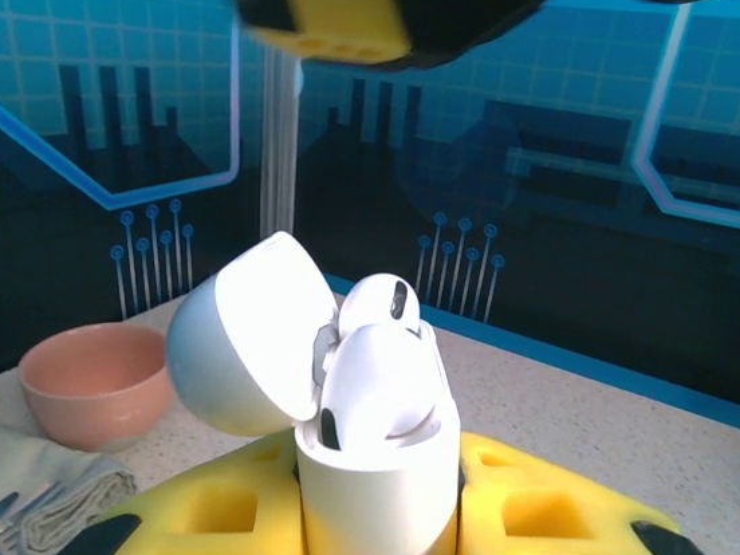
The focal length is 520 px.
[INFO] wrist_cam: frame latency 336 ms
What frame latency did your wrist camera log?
The logged frame latency was 336 ms.
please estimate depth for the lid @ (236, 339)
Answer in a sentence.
The lid @ (236, 339) sits about 2.2 in away.
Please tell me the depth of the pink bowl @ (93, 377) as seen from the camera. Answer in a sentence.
I'd estimate 18.7 in.
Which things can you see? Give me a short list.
Earbuds, open case, bowl, folded cloth, yellow gripper, patterned panels.
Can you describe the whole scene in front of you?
A yellow gripper holds an open white case with two white earbuds in it, above a pale speckled surface. A pink bowl and a folded greyish cloth are on the left. Behind them are dark panels with blue grid and circuit-like graphics.
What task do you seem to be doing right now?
I seem to be holding or moving an open earbud case with my gripper.
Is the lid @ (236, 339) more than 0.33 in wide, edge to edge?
Yes
